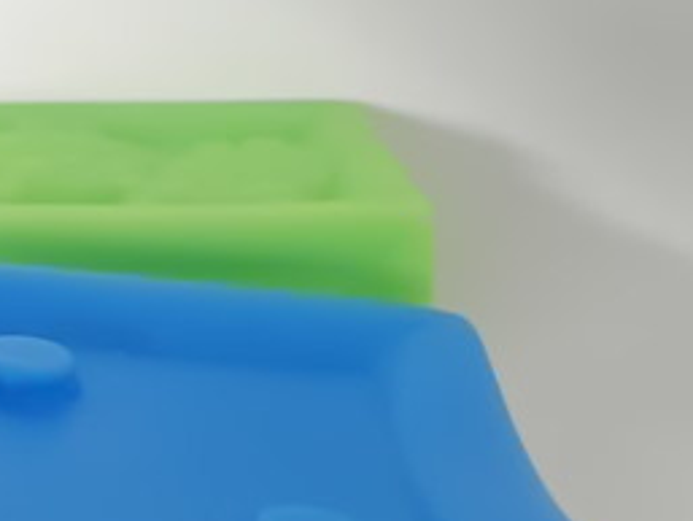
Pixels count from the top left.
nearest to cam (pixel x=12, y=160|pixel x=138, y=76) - pixel x=12, y=160
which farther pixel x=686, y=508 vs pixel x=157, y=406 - pixel x=686, y=508
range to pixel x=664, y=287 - 188 mm
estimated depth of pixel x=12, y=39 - 169 mm
